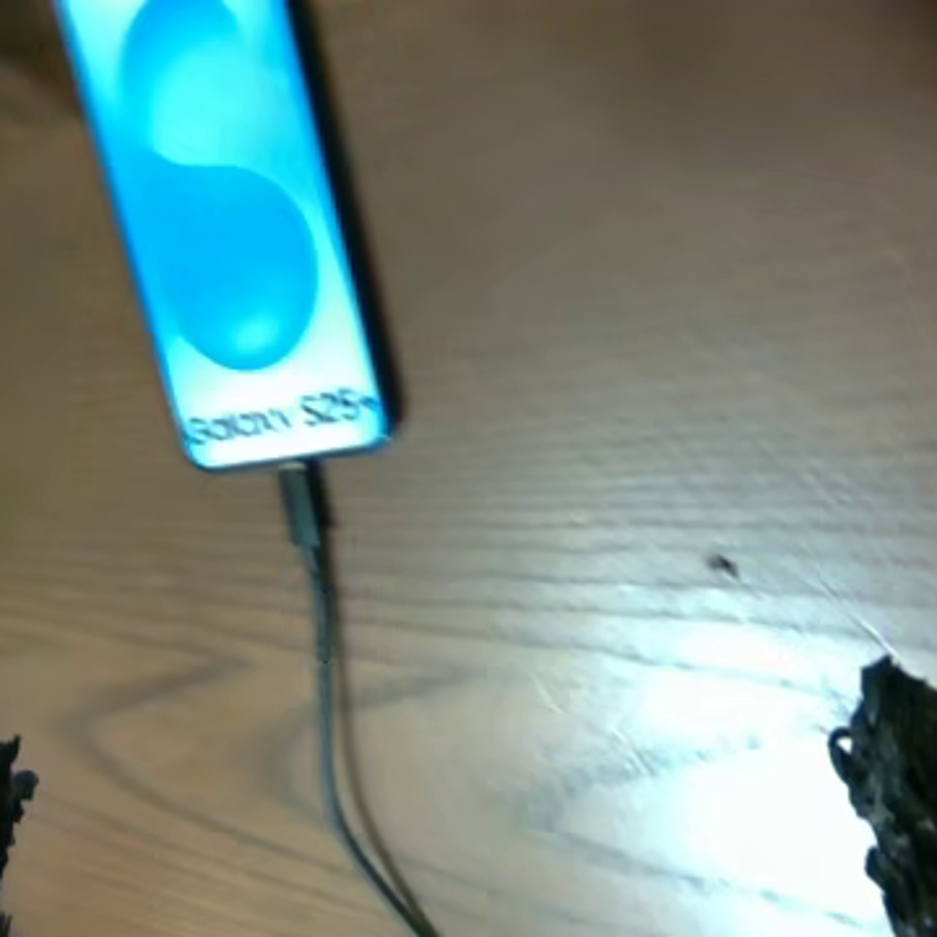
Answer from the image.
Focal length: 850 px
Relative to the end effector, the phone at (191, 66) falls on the left.
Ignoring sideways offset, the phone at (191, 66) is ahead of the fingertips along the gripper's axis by 17.0cm.
